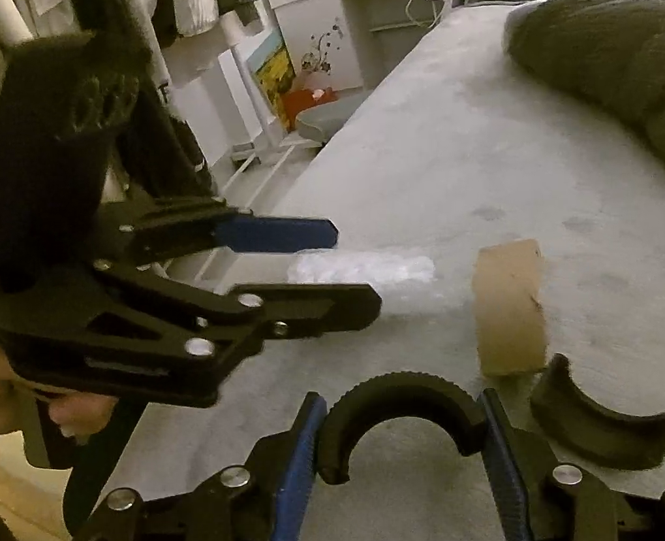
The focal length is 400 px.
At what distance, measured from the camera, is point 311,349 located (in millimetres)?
182

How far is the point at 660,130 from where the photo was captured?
0.18 metres

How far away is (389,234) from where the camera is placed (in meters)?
0.23

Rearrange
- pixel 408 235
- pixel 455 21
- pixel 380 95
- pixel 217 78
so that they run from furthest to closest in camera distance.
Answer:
pixel 217 78
pixel 455 21
pixel 380 95
pixel 408 235

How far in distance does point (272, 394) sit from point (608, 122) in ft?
1.00

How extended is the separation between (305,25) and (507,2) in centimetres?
91.8

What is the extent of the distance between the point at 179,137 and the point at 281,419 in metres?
0.81

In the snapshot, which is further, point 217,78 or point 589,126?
point 217,78

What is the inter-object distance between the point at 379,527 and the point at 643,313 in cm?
13.8

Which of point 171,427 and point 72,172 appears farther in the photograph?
point 171,427

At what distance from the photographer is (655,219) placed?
164 millimetres

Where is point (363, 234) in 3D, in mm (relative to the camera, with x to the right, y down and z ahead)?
(18, -21, 233)

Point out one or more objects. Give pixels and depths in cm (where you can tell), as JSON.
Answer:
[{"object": "grey bed", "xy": [630, 221], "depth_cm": 17.0}, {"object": "black half-ring", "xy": [402, 404]}]

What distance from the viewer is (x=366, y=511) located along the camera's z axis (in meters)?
0.12

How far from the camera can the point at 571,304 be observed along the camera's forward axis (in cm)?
15.0

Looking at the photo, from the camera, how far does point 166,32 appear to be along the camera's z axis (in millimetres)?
894

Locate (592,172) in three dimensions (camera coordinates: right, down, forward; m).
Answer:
(0.160, -0.065, 0.208)

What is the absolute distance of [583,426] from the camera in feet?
0.35
